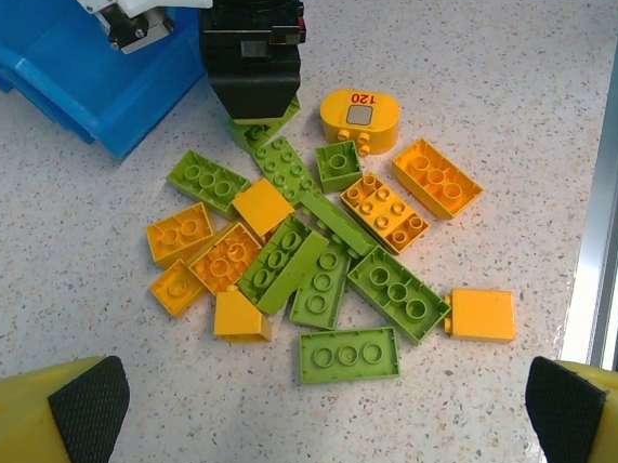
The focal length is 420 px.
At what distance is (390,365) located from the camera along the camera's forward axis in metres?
0.270

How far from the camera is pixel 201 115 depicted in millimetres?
392

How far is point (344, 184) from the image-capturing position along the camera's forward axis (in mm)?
327

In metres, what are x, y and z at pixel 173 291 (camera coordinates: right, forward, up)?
(-0.099, 0.311, -0.044)

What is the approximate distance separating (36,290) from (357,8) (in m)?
0.392

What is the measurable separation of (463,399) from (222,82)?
0.254 m

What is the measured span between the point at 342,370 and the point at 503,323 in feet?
0.351

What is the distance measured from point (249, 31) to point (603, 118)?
286mm

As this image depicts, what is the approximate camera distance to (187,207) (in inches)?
13.87

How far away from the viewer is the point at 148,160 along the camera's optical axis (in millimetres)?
378

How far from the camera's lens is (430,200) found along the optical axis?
306 millimetres

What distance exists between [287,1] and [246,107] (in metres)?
0.073

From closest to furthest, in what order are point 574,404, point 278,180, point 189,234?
point 574,404, point 189,234, point 278,180

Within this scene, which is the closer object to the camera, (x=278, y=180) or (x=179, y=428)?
(x=179, y=428)

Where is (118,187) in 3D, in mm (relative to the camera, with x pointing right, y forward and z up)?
(-167, 372, 38)

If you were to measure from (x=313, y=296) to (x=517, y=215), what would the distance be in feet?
0.533

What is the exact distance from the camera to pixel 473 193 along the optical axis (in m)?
0.300

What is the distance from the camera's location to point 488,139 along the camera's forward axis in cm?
33.7

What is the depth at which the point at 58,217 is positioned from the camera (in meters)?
0.367

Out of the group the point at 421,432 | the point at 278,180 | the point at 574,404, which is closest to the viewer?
the point at 574,404

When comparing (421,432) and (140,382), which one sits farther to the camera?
(140,382)

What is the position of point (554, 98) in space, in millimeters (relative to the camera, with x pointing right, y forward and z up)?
(206, 343, 111)

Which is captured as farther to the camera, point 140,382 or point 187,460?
point 140,382
